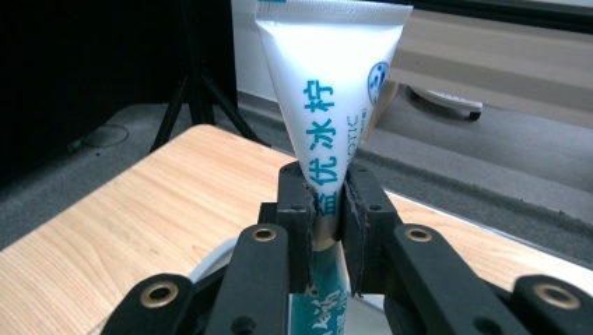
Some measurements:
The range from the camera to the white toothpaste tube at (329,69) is 7.6cm.
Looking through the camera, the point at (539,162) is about 140.6cm away.
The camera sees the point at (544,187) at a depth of 127.9cm.
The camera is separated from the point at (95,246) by 31.4cm.
